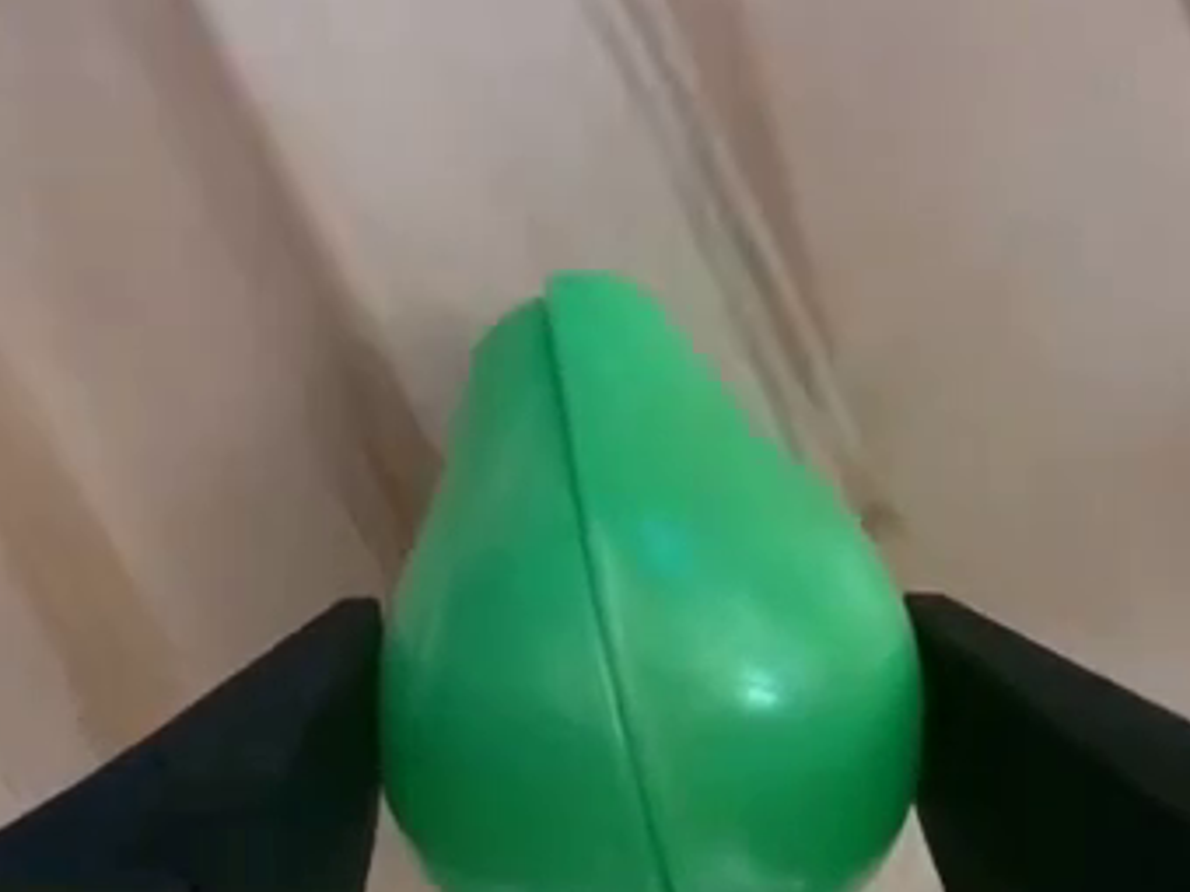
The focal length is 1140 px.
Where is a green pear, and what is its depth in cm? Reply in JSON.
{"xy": [638, 680], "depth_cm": 8.3}
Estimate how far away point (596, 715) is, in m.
0.08
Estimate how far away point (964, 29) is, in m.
0.11
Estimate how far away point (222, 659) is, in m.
0.14
